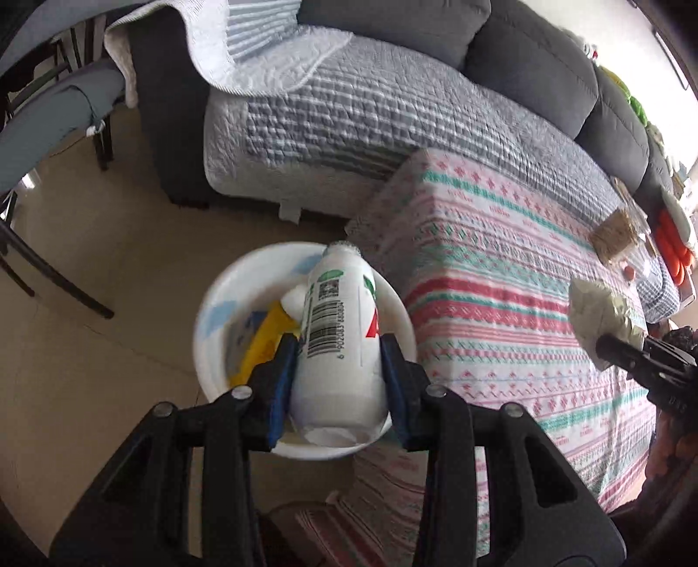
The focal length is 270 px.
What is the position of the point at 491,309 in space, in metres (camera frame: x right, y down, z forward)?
(0.156, 0.035, 0.240)

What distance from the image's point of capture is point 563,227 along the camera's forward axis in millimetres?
360

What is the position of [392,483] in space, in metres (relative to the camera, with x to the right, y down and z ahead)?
(0.053, 0.202, 0.198)

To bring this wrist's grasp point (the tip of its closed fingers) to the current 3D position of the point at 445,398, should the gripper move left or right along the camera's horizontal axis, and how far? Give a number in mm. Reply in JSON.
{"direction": "right", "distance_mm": 34}

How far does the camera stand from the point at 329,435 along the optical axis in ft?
0.283

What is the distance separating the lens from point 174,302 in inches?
19.52

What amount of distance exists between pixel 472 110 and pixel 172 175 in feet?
2.127

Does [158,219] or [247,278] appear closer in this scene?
[247,278]

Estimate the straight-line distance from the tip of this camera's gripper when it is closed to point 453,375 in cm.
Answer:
13.0

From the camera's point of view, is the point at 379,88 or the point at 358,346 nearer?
the point at 358,346

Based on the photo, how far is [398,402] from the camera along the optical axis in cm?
7.9

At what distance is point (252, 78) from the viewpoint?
0.314 metres

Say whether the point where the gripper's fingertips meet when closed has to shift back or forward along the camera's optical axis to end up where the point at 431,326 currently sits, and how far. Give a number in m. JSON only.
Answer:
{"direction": "forward", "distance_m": 0.102}

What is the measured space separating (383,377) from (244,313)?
0.743 feet

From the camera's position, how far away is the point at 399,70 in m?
0.391

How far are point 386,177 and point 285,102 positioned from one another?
0.210 m

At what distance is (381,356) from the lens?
105 mm

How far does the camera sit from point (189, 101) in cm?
34.6

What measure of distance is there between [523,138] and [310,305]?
2.041ft

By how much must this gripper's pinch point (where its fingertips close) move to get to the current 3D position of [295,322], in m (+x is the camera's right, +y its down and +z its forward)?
(-0.046, 0.017, 0.155)

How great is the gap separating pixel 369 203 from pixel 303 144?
16.0cm

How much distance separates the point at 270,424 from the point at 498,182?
0.426 m

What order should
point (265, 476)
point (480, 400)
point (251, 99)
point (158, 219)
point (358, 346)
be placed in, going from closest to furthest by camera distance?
1. point (358, 346)
2. point (480, 400)
3. point (251, 99)
4. point (265, 476)
5. point (158, 219)

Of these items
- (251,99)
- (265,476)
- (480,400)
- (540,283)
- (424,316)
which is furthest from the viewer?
(265,476)

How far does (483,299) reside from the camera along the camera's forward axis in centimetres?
24.3

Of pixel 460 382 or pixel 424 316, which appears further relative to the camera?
pixel 424 316

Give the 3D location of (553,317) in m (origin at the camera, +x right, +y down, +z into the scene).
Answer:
(0.272, 0.054, 0.255)
